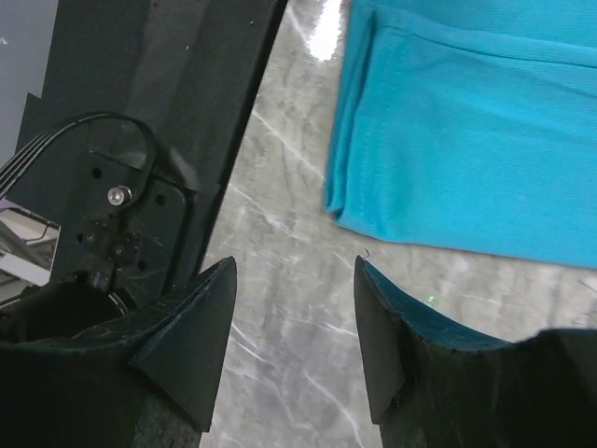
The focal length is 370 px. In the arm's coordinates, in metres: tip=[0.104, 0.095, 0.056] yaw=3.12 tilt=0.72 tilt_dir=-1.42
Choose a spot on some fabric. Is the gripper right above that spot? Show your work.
Fabric: pixel (465, 135)
Where the gripper would land: (311, 240)
Offset right in the image ≈ 0.075 m
Offset up in the image ≈ 0.054 m
Image right, in the arm's axes = (cos(yaw), sin(yaw)) = (cos(3.12), sin(3.12)) = (-1.000, 0.022)
Image up, in the arm's axes = (-sin(yaw), cos(yaw)) = (-0.022, -1.000)
Move = offset right × image right + offset up × image up = 0.075 × (-1.000, 0.022) + 0.054 × (-0.022, -1.000) = (-0.076, -0.052) m
New position = tip + move = (0.104, 0.095) + (-0.076, -0.052) = (0.028, 0.043) m
Length of the move = √((-0.076)² + (-0.052)²) = 0.092 m
Lined up (within 0.02 m)? 0.092 ≥ 0.02, so no
